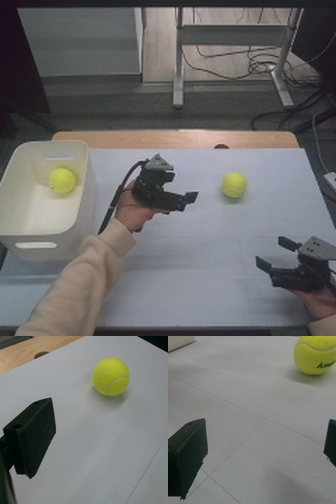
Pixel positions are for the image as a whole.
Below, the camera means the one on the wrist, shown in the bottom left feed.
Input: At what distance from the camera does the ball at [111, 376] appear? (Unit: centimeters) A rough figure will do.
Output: Roughly 24 centimetres.
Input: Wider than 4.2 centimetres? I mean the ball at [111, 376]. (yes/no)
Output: Yes
